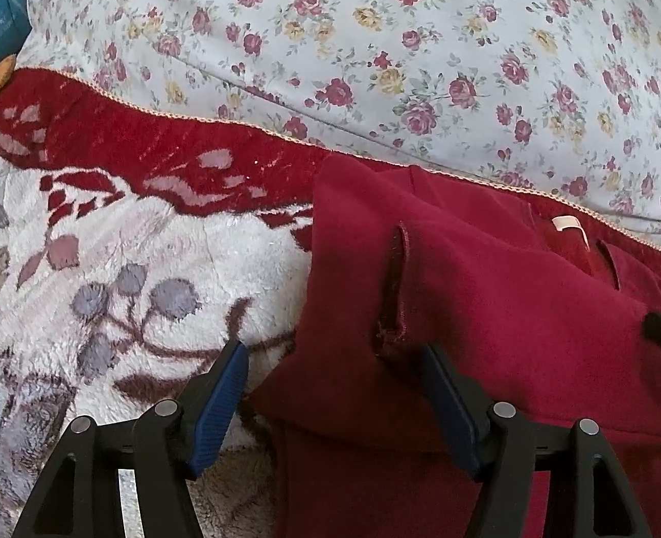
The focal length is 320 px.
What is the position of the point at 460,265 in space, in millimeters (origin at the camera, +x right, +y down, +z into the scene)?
(57, -2, 131)

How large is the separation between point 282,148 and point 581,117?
295mm

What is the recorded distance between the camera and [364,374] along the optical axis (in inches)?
4.33

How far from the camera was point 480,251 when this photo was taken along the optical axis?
13.9 cm

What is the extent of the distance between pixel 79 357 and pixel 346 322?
131 millimetres

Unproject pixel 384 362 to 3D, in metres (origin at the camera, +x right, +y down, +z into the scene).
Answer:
(0.020, 0.035, 0.112)

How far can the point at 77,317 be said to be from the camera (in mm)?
120

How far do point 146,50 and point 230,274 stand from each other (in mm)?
293

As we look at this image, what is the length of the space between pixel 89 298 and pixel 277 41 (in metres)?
0.254

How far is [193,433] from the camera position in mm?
66

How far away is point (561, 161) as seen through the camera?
0.774ft

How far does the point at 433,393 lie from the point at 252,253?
116 mm

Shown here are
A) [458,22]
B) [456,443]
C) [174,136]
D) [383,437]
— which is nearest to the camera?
[456,443]

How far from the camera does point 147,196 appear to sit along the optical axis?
0.594 feet

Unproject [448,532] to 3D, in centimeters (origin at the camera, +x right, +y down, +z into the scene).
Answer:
(4.2, 9.3, 7.7)

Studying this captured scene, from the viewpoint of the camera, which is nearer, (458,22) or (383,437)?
(383,437)

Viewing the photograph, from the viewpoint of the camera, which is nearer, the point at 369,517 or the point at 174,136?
the point at 369,517

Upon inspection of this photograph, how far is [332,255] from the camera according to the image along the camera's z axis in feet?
0.459

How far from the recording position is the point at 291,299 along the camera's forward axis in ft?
0.489

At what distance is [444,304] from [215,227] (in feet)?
0.437

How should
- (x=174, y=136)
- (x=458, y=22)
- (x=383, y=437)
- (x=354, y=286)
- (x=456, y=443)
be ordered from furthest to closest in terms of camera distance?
(x=174, y=136) > (x=458, y=22) > (x=354, y=286) > (x=383, y=437) > (x=456, y=443)

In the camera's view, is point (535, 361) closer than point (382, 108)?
Yes

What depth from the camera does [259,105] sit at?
0.870 feet
